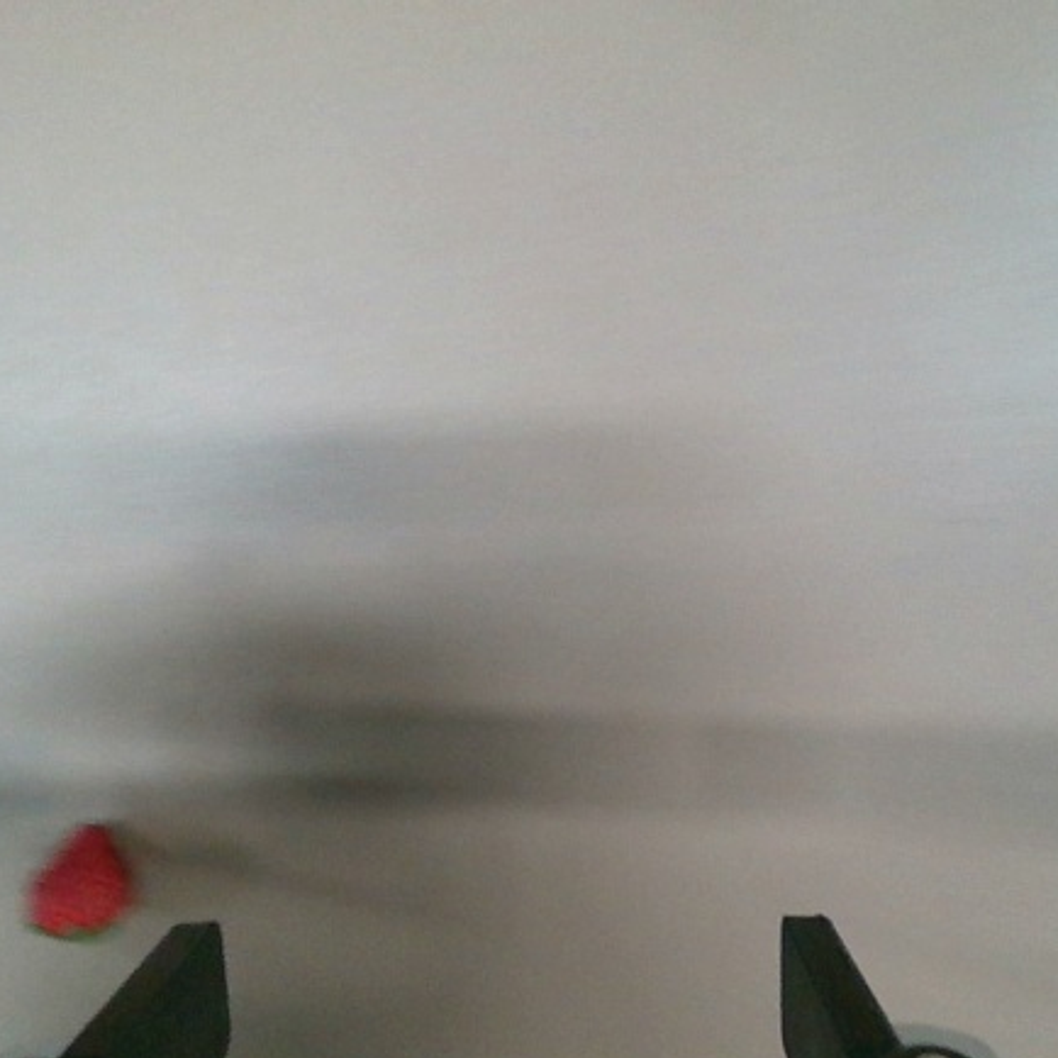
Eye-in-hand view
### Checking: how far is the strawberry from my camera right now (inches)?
Roughly 11.5 inches from the viewpoint.

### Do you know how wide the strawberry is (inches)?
I'd put it at 1.3 inches.

